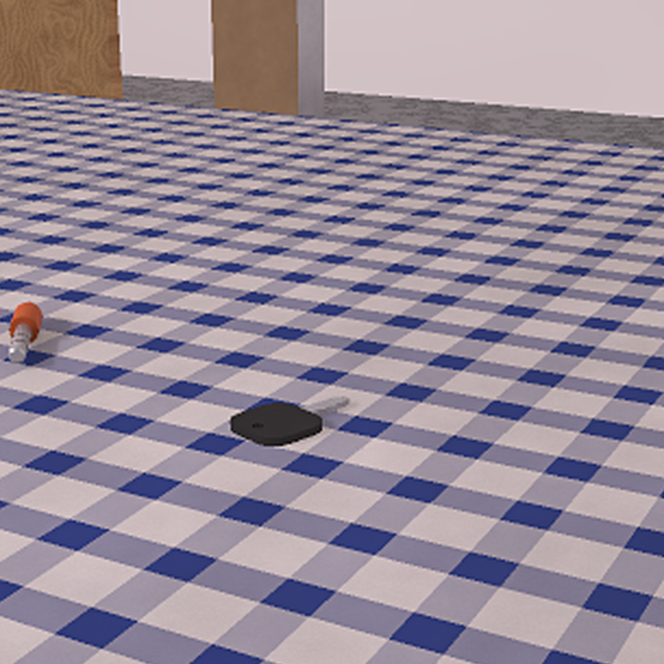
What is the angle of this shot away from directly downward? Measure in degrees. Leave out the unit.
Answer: 72
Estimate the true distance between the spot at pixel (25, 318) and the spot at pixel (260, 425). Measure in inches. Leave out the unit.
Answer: 5
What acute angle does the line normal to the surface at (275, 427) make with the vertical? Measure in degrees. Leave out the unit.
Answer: 2
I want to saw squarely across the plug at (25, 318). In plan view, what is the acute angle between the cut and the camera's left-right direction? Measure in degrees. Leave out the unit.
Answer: 7
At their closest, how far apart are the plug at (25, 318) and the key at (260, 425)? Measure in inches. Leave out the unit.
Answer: 4
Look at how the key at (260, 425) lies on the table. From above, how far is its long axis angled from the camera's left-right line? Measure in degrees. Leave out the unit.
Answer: 42
